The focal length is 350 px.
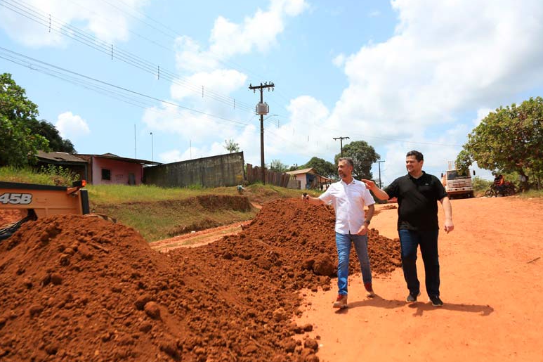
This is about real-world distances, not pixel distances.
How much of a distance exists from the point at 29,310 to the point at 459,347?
12.1ft

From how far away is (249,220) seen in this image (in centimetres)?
1767

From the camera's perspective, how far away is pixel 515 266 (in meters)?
5.18

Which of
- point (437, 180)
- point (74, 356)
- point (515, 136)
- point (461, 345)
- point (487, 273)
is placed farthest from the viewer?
point (515, 136)

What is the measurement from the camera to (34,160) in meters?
14.3

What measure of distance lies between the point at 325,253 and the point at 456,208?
27.8ft

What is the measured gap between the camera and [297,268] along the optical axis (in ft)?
17.9

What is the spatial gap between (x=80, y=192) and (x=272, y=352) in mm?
4122

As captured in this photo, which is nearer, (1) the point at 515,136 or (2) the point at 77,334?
(2) the point at 77,334

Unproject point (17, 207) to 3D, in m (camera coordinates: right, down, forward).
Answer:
(-3.42, 0.36, 4.77)

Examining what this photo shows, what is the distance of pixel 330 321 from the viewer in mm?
3902

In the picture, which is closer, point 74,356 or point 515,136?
point 74,356

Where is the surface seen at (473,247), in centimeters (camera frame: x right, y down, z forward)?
(365, 120, 632)

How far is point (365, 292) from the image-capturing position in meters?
4.66

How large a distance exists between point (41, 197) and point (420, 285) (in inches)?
215

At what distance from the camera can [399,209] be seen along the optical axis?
4.09 meters

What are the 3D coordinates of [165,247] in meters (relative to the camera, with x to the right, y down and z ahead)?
(-2.77, 1.75, 9.24)

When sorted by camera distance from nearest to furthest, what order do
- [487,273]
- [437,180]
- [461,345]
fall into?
1. [461,345]
2. [437,180]
3. [487,273]

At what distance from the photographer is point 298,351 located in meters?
3.28

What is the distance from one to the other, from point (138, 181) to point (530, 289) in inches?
1037

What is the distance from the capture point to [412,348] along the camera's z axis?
3.16 m

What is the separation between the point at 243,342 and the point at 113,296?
122cm
